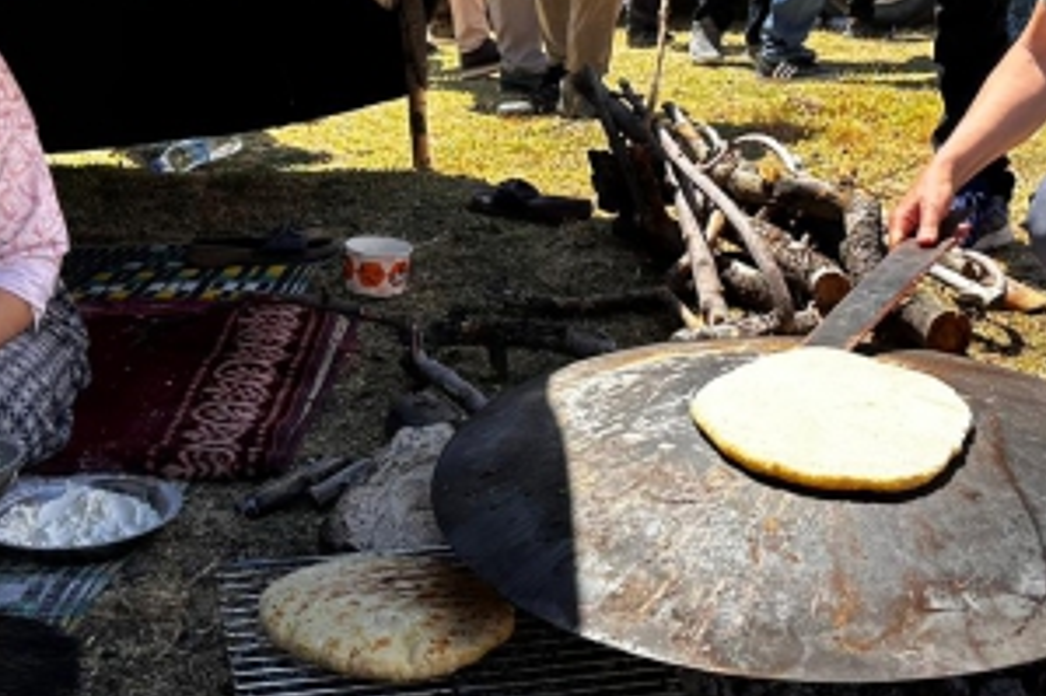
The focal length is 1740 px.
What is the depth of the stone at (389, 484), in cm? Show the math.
Endpoints: (404, 428), (404, 552)
Physical size ≈ 21.8 cm
Apparent size = 552 − 428 = 124 px
Depth = focal length × physical size / apparent size = 1740 × 21.8 / 124 = 305.9 cm
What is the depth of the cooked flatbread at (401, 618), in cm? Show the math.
Endpoints: (257, 618), (516, 613)
Physical size ≈ 37.9 cm
Apparent size = √((516 − 257)² + (618 − 613)²) = 259 px
Depth = focal length × physical size / apparent size = 1740 × 37.9 / 259 = 254.6 cm
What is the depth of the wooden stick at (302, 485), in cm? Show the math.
Endpoints: (241, 512), (358, 456)
Physical size ≈ 24.7 cm
Apparent size = √((358 − 241)² + (512 − 456)²) = 130 px
Depth = focal length × physical size / apparent size = 1740 × 24.7 / 130 = 330.6 cm
